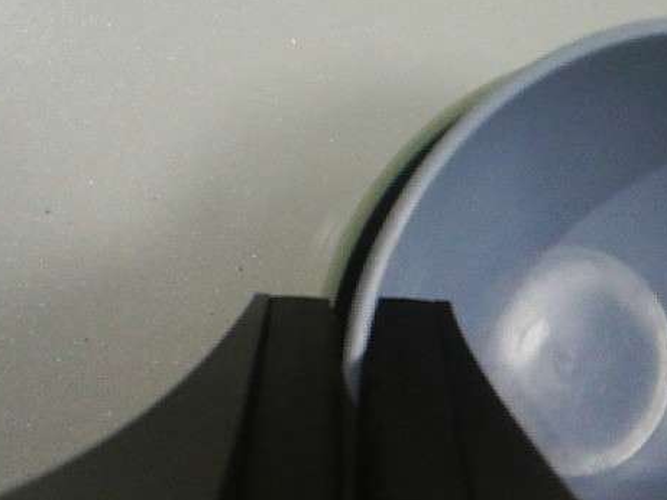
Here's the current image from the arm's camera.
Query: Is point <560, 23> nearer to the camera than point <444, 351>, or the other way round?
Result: point <444, 351>
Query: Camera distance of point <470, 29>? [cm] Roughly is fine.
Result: 20
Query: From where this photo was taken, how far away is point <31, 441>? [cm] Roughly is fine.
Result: 19
